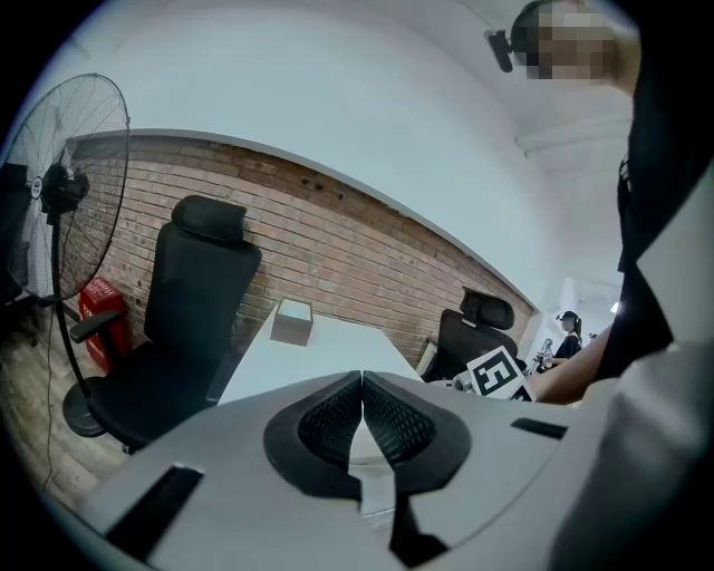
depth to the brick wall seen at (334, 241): 84.5 cm.
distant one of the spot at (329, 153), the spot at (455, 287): The spot at (455, 287).
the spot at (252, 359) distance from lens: 38.8 cm.
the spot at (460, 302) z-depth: 122.0 cm.
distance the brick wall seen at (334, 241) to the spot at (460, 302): 107.0 cm.
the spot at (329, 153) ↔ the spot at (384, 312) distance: 89.8 cm.
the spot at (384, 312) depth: 102.0 cm.
